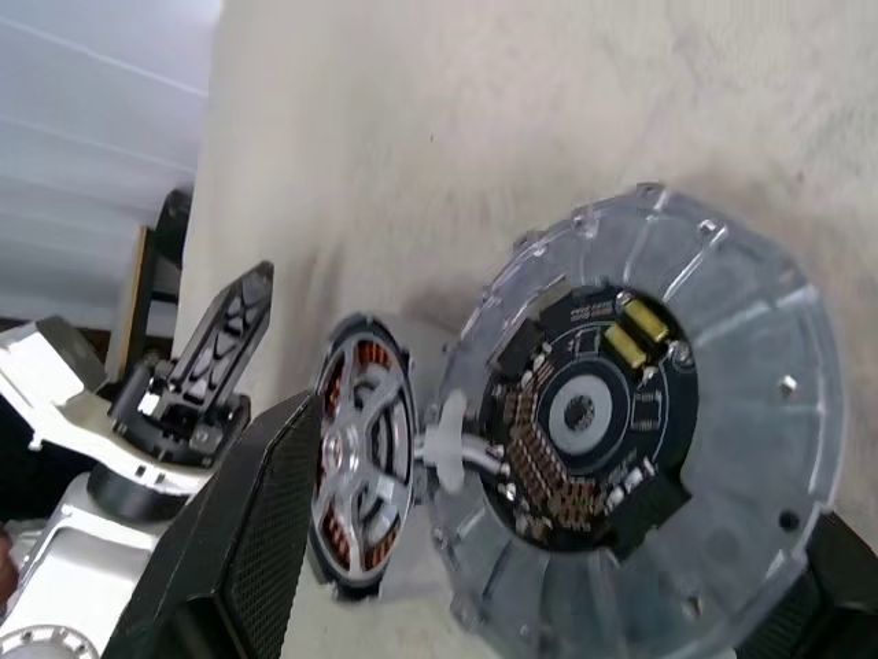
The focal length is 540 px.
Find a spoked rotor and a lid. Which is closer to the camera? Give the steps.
Spoked rotor: pixel (360, 467), depth: about 15.1 cm
Lid: pixel (762, 446), depth: about 7.3 cm
Compare the depths: 7.3 < 15.1
Closer: lid
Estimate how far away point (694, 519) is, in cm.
7.8
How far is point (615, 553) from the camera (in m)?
0.088
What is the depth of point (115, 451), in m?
0.226
